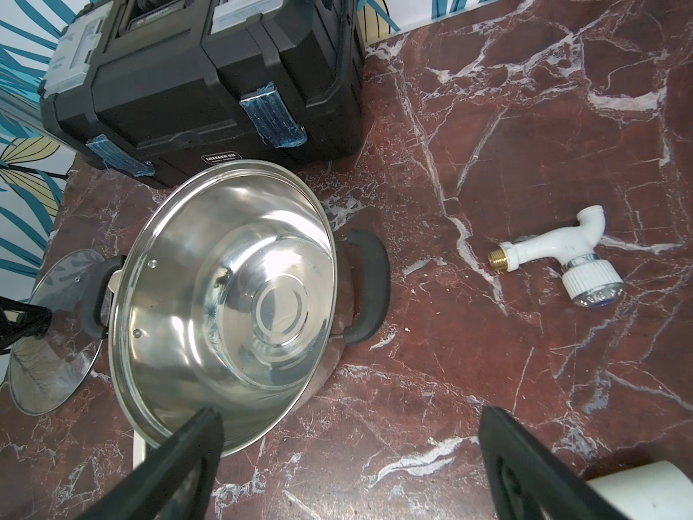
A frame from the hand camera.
Which is further off, the point at column 71, row 333 or the point at column 390, row 181? The point at column 71, row 333
Estimate the real-world distance between the black-and-grey toolbox @ column 208, row 82 and the shiny steel pot @ column 226, row 305. 256 millimeters
What's the camera's distance to the black-and-grey toolbox @ column 208, row 82? 288 millimeters
how far away is the point at column 546, row 258 from the point at column 71, row 333 688 millimeters
